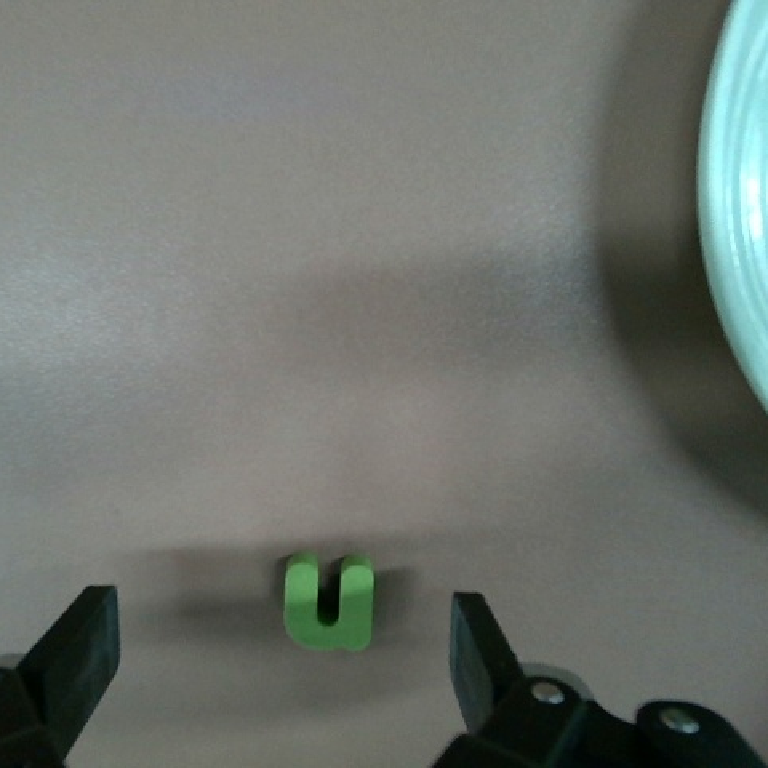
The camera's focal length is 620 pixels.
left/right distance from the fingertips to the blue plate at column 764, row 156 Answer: Something like 11.6 cm right.
